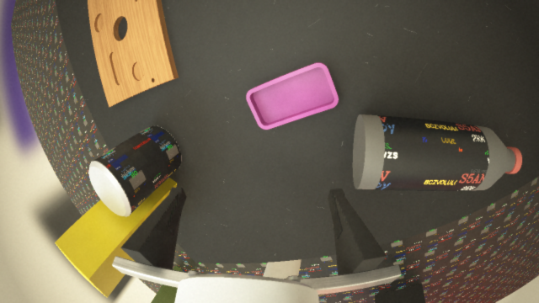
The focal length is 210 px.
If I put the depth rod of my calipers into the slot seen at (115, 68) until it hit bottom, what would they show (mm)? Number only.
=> 4
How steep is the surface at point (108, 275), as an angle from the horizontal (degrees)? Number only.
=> 90
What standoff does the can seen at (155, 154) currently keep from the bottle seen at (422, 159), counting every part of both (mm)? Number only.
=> 211
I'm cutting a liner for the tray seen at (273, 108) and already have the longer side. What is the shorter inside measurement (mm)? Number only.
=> 35
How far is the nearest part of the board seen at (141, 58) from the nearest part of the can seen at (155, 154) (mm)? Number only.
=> 49
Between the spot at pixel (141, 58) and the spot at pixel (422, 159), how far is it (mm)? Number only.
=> 306
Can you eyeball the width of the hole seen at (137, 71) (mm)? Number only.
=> 25
